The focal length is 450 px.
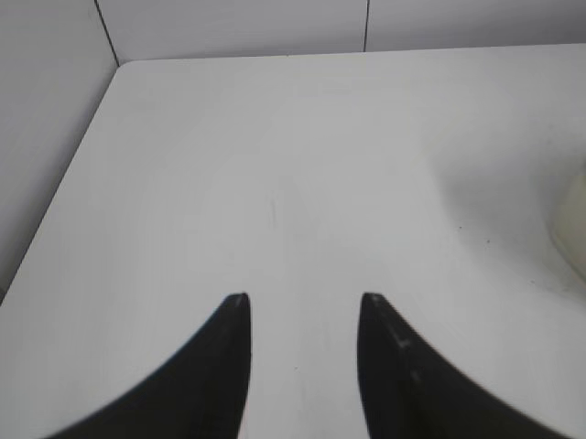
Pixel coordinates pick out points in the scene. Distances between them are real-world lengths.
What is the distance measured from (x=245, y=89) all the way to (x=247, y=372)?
1.865ft

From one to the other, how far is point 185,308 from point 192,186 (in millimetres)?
157

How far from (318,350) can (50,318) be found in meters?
0.24

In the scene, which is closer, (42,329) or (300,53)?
(42,329)

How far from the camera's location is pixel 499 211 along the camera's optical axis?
46.7 cm

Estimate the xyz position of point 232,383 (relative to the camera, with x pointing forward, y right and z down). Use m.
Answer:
(0.094, -0.013, 0.037)

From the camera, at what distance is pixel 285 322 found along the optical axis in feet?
1.28

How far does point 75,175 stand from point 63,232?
0.09m

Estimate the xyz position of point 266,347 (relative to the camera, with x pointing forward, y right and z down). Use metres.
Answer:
(0.374, -0.022, 0.119)

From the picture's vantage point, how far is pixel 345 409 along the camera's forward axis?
339 millimetres

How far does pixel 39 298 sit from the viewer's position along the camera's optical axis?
41.5 centimetres

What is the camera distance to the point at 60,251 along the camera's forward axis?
451 millimetres

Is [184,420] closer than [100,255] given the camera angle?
Yes

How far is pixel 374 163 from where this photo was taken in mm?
525

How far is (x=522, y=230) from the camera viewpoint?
0.45 m

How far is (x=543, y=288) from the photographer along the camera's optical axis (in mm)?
403

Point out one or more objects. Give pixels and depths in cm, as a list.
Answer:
- bag [572, 224]: 40.0 cm

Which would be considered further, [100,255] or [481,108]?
[481,108]
